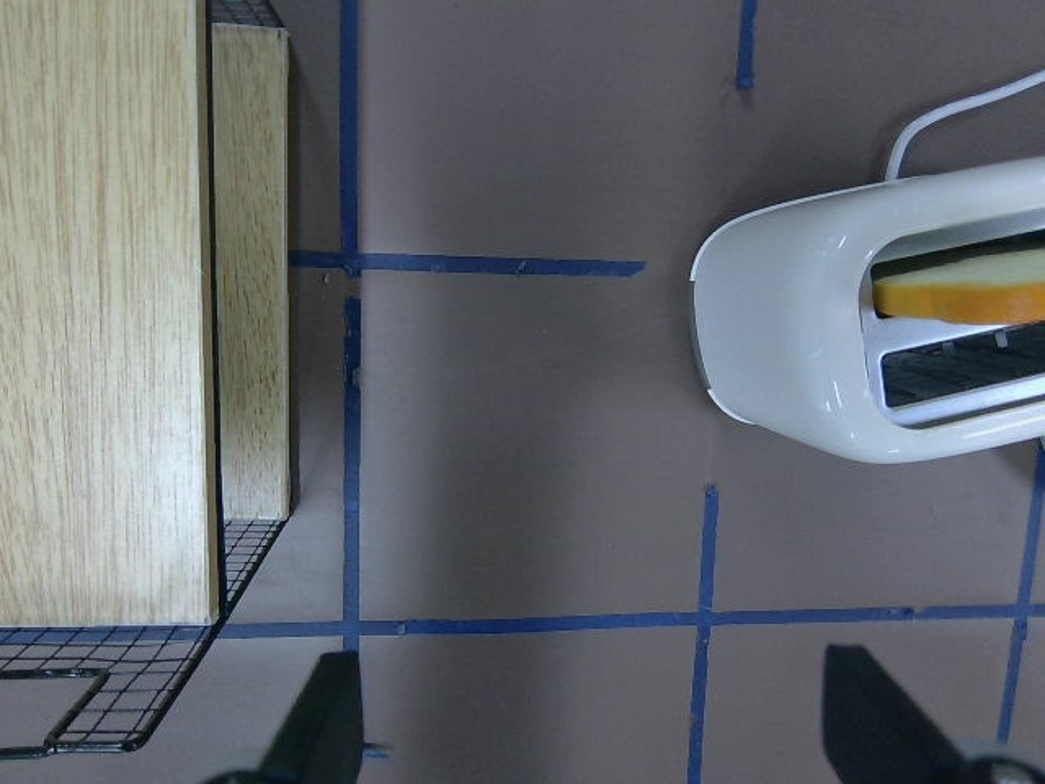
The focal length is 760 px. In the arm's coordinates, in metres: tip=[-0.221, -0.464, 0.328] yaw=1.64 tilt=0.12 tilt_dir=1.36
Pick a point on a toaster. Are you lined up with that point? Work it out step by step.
Toaster: at (800, 358)
Where the gripper would land: (486, 413)
Offset right in the image ≈ 0.137 m
Offset up in the image ≈ 0.046 m
Image right, in the arm's axes = (cos(yaw), sin(yaw)) = (cos(1.64), sin(1.64)) = (-0.069, 0.998)
Image up, in the arm's axes = (-sin(yaw), cos(yaw)) = (-0.998, -0.069)
Move = offset right · image right + offset up · image up = 0.137 · (-0.069, 0.998) + 0.046 · (-0.998, -0.069) = (-0.055, 0.134) m
Target = tip + move = (-0.221, -0.464) + (-0.055, 0.134) = (-0.276, -0.330) m
Distance to move = √((-0.055)² + 0.134²) = 0.145 m
Lined up (within 0.02 m)? 0.145 ≥ 0.02, so no
